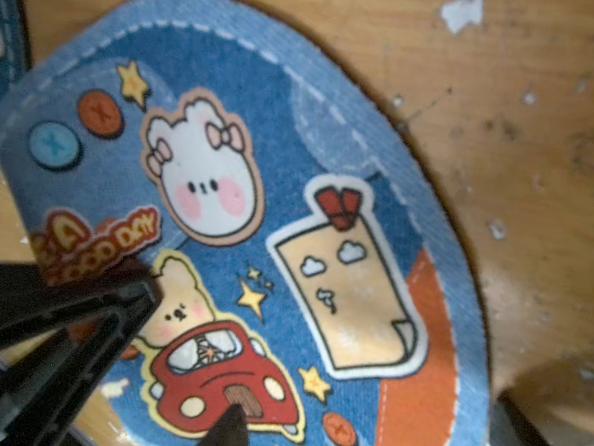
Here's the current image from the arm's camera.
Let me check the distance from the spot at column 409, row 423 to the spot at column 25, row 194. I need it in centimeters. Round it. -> 15 centimeters
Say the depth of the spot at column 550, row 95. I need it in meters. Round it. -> 0.06 meters
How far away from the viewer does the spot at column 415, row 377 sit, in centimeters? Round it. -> 10 centimeters
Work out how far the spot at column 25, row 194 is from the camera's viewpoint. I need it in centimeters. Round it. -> 15 centimeters
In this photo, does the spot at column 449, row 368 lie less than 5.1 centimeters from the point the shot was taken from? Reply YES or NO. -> NO
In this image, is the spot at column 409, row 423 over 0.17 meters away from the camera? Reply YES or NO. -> NO
